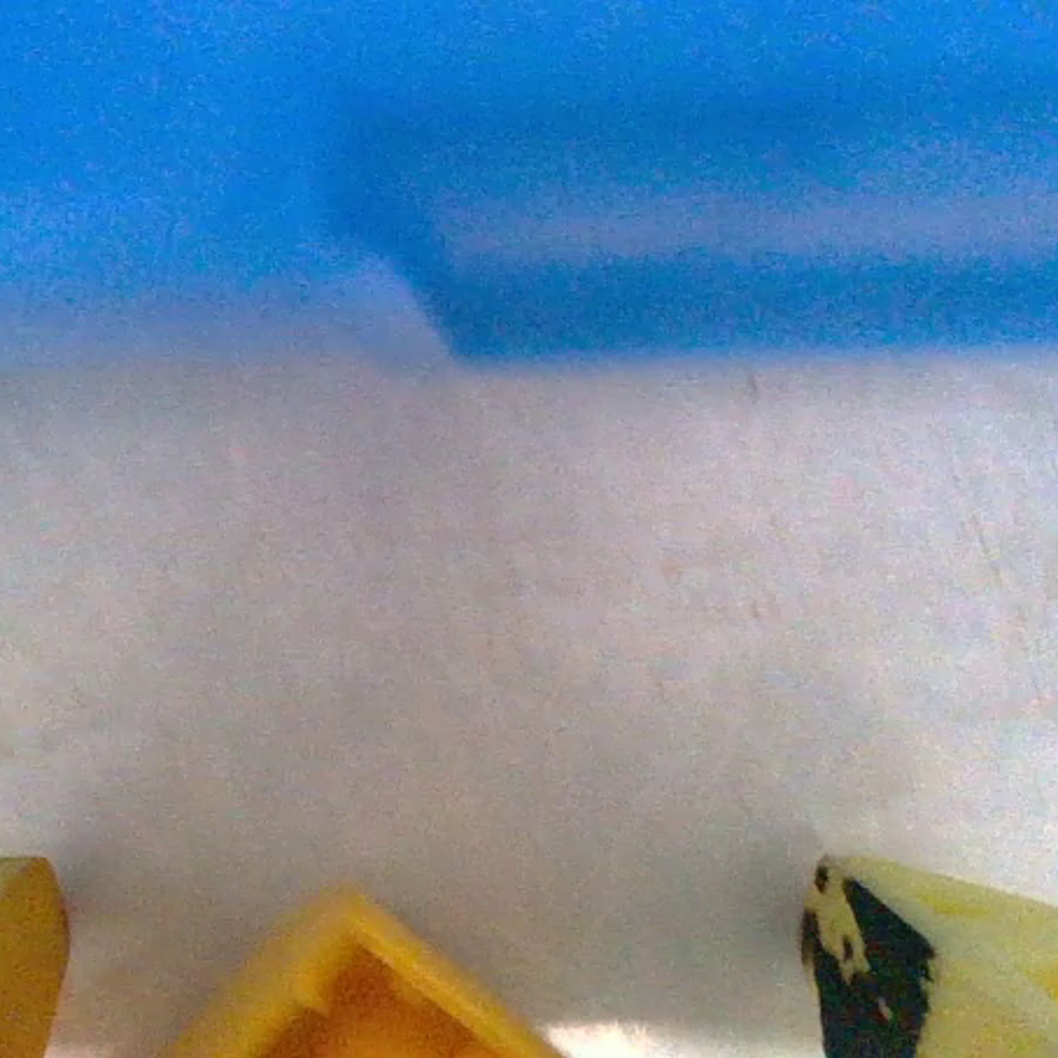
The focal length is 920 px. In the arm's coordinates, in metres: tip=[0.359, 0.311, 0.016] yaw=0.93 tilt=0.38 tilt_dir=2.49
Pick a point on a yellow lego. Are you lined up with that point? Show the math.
Yellow lego: at (346, 1024)
Spot straight below the gripper: (435, 907)
Gap right in the picture ~ -0.009 m
Gap up in the picture ~ -0.008 m
Picture right, in the arm's axes = (cos(yaw), sin(yaw)) = (cos(0.93), sin(0.93)) = (0.598, 0.802)
Picture up, in the arm's axes = (-sin(yaw), cos(yaw)) = (-0.802, 0.598)
Move = gap right * picture right + gap up * picture up = -0.009 * (0.598, 0.802) + (-0.008) * (-0.802, 0.598) = (0.001, -0.012) m
Goal = tip + move = (0.359, 0.311) + (0.001, -0.012) = (0.360, 0.299) m
Distance to move = sqrt(0.001**2 + (-0.012)**2) = 0.012 m
Lined up (within 0.02 m)? 0.012 < 0.02, so yes
